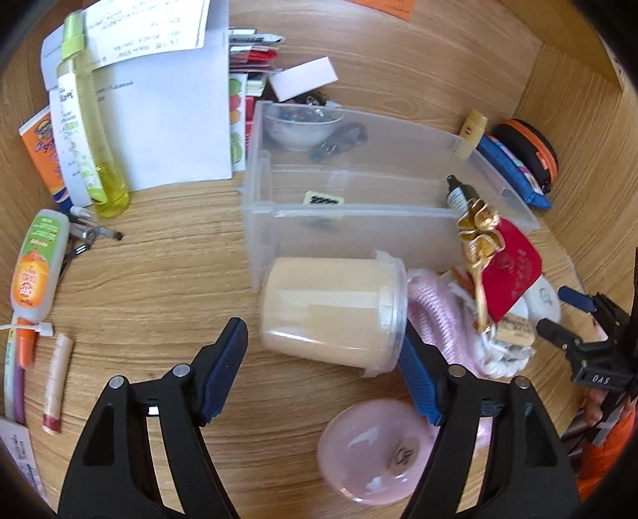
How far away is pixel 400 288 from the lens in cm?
10.0

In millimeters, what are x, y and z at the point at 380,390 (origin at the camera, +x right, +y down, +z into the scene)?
(38, 83, 137)

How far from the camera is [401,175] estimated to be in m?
0.290

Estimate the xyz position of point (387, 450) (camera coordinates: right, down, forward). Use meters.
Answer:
(0.030, 0.086, 0.083)

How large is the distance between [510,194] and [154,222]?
35.6 centimetres

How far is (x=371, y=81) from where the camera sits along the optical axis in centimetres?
29.0

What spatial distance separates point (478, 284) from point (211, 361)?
131 millimetres

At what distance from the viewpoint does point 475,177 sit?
0.792 feet

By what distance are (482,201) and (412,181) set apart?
6.94 inches

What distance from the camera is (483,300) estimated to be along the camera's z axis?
111 mm

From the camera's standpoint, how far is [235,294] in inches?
6.39

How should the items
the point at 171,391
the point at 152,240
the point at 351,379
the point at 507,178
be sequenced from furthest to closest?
the point at 507,178 > the point at 152,240 > the point at 351,379 > the point at 171,391

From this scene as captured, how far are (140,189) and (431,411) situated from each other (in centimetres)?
30.6

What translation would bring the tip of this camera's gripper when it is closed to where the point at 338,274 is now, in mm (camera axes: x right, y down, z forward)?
(8, -28, -21)

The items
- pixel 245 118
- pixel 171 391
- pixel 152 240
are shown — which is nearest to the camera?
pixel 171 391

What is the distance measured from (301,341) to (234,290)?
8.0 centimetres

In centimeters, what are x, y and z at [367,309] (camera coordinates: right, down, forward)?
(1.9, 2.1, 9.9)

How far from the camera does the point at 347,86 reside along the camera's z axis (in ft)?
0.958

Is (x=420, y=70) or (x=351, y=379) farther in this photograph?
(x=420, y=70)

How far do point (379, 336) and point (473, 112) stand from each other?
44.2 cm

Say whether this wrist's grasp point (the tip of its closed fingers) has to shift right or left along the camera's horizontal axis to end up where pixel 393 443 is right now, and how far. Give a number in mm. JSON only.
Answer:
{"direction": "right", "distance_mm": 33}

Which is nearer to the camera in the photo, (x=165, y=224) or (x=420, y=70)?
(x=165, y=224)

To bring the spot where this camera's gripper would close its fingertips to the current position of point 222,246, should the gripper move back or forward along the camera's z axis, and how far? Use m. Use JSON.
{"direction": "forward", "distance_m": 0.055}

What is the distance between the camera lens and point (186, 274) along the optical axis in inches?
6.47

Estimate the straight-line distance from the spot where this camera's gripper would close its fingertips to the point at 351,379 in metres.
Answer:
0.045

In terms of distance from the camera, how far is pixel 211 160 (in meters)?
0.216

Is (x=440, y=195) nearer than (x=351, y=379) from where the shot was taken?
No
